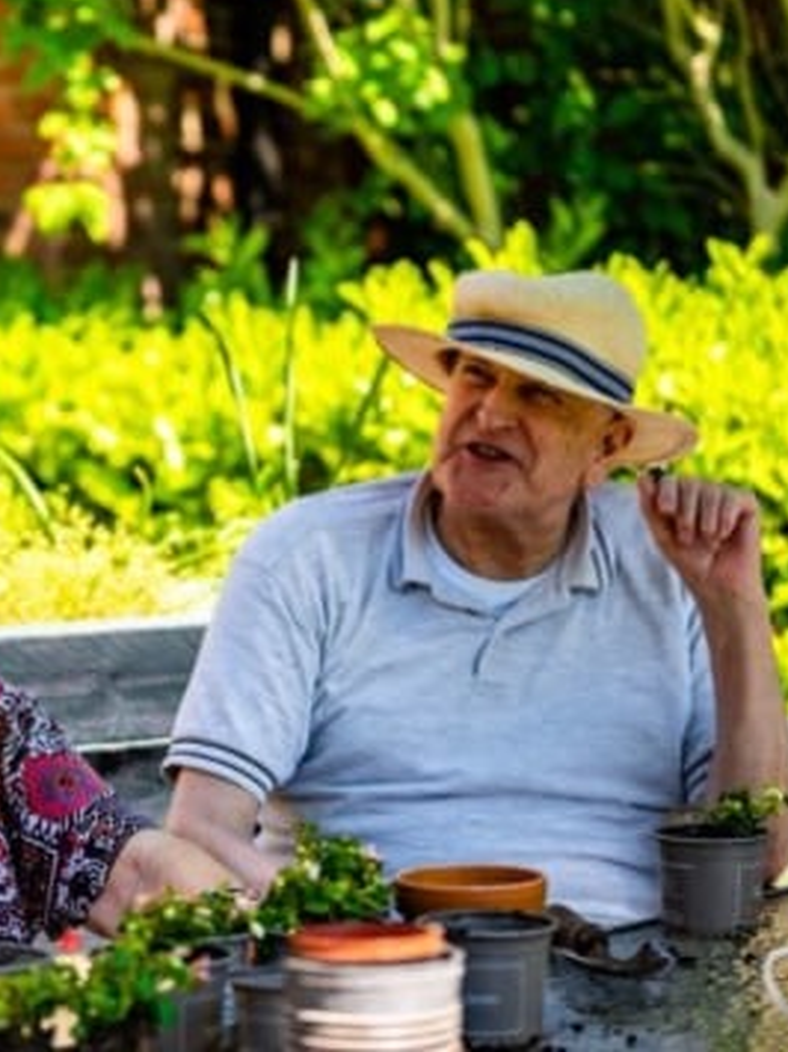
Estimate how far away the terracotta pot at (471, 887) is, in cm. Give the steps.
Edge pixels: (395, 892), (548, 887)
Real span ≈ 12.8 cm
Apparent span = √((548 - 395)² + (892 - 887)²) = 153 px
Focal length ≈ 4620 px
Distance = focal length × real span / apparent span = 4620 × 12.8 / 153 = 386.5 cm
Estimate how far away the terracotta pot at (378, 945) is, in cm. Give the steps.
Edge pixels: (288, 942), (448, 942)
Real span ≈ 11.5 cm
Apparent span = 448 - 288 = 160 px
Distance = focal length × real span / apparent span = 4620 × 11.5 / 160 = 332.1 cm
